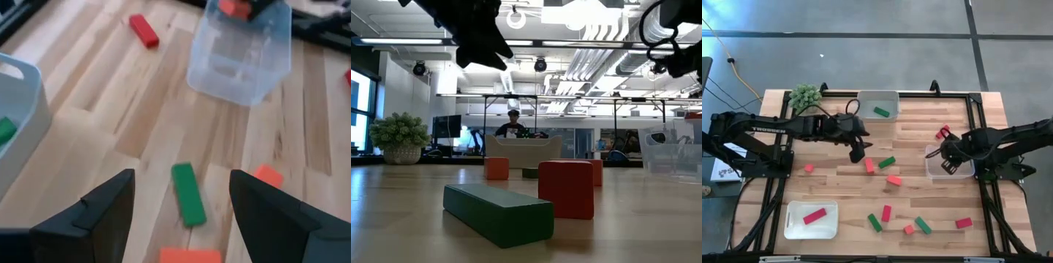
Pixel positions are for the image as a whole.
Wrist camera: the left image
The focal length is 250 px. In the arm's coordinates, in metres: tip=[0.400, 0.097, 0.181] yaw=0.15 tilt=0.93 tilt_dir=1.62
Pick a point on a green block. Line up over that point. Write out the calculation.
Green block: at (184, 193)
Where the gripper would land: (153, 251)
Gap right in the picture ≈ 0.036 m
Gap up in the picture ≈ 0.061 m
Picture right, in the arm's axes = (cos(yaw), sin(yaw)) = (cos(0.15), sin(0.15)) = (0.989, 0.149)
Picture up, in the arm's axes = (-sin(yaw), cos(yaw)) = (-0.149, 0.989)
Move = gap right * picture right + gap up * picture up = 0.036 * (0.989, 0.149) + 0.061 * (-0.149, 0.989) = (0.027, 0.066) m
New position = tip + move = (0.400, 0.097) + (0.027, 0.066) = (0.427, 0.163) m
Length of the move = sqrt(0.027^2 + 0.066^2) = 0.071 m
Lined up already (within 0.02 m)? 0.071 >= 0.02, so no
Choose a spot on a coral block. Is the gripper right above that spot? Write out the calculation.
Coral block: at (191, 261)
Where the gripper would land: (153, 251)
Gap right in the picture ≈ 0.036 m
Gap up in the picture ≈ -0.012 m
Picture right, in the arm's axes = (cos(yaw), sin(yaw)) = (cos(0.15), sin(0.15)) = (0.989, 0.149)
Picture up, in the arm's axes = (-sin(yaw), cos(yaw)) = (-0.149, 0.989)
Move = gap right * picture right + gap up * picture up = 0.036 * (0.989, 0.149) + (-0.012) * (-0.149, 0.989) = (0.037, -0.007) m
New position = tip + move = (0.400, 0.097) + (0.037, -0.007) = (0.437, 0.090) m
Length of the move = sqrt(0.037^2 + (-0.007)^2) = 0.038 m
Lined up (within 0.02 m)? 0.038 >= 0.02, so no
